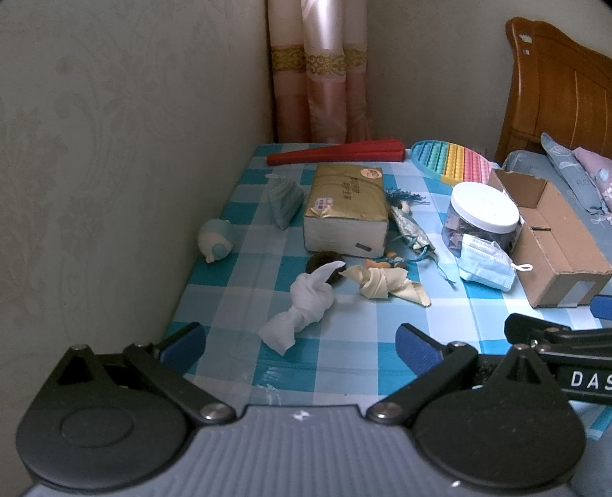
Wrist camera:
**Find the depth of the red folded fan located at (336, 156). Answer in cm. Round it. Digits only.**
53

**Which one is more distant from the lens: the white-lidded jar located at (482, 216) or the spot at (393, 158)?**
spot at (393, 158)

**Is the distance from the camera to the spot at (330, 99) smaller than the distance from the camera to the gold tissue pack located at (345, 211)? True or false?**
false

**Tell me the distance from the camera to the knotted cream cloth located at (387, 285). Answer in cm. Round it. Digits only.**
29

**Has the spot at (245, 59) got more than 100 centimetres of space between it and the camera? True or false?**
false

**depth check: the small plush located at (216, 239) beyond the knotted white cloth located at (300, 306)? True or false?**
true

